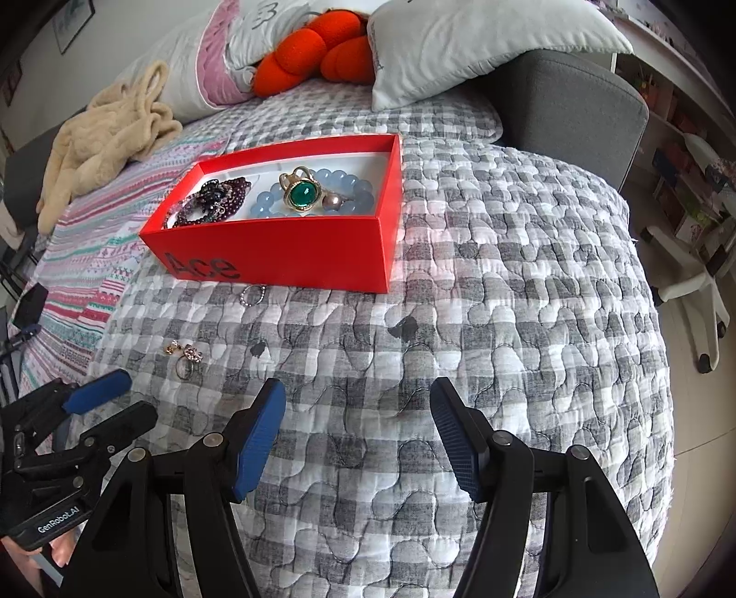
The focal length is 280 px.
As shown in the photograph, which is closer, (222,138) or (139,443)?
(139,443)

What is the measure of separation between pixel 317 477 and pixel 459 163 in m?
0.266

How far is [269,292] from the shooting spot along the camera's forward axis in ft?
0.589

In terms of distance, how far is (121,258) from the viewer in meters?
0.319

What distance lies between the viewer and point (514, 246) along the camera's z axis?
16.9 cm

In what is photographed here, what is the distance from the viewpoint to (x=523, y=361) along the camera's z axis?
5.15 inches

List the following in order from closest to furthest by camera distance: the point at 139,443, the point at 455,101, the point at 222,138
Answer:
1. the point at 139,443
2. the point at 455,101
3. the point at 222,138

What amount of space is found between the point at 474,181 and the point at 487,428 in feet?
0.678

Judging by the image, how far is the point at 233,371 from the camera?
153 millimetres

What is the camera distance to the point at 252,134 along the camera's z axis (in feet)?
1.243

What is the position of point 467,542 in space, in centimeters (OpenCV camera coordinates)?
(4.8, 10.4, 8.8)

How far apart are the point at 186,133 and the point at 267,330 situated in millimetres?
778

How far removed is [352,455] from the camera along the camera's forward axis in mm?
121

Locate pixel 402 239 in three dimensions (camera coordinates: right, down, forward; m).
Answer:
(0.029, -0.049, 0.188)

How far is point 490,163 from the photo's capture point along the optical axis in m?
0.222

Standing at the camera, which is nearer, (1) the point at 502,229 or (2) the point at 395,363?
(2) the point at 395,363

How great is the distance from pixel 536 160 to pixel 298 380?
0.300 meters
